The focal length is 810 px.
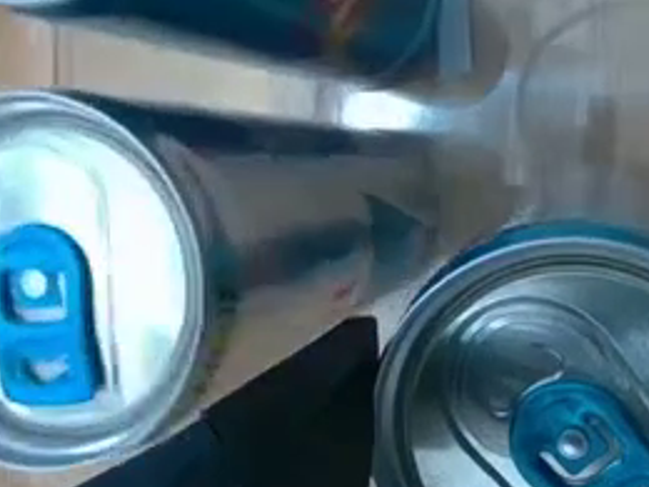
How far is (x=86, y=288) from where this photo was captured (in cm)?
11.4

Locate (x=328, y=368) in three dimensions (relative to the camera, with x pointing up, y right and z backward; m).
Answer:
(-0.013, 0.001, -0.090)

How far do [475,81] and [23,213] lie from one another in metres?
0.147

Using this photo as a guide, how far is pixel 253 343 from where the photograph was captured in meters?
0.119

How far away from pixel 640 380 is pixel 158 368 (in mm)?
62

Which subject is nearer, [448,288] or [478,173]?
[448,288]

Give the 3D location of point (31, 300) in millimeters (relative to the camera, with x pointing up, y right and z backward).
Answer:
(-8, -38, -118)

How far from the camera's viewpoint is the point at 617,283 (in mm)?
91

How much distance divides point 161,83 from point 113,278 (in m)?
0.164

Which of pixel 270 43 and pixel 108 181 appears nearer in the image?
pixel 108 181

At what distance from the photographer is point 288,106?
25.3 cm

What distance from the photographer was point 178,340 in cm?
11.1

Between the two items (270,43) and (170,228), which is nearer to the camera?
(170,228)

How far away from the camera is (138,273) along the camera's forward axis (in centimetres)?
11.2

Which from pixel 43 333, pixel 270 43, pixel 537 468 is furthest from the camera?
pixel 270 43

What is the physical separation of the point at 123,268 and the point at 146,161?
0.014m

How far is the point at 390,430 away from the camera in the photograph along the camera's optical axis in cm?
10.0

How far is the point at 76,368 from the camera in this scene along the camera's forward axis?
0.381 ft

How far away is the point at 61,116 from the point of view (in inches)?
4.51

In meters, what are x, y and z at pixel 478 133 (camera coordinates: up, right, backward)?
(0.032, 0.045, -0.234)

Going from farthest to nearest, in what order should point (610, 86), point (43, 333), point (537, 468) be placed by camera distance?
point (610, 86) → point (43, 333) → point (537, 468)

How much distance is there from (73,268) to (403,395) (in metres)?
0.047
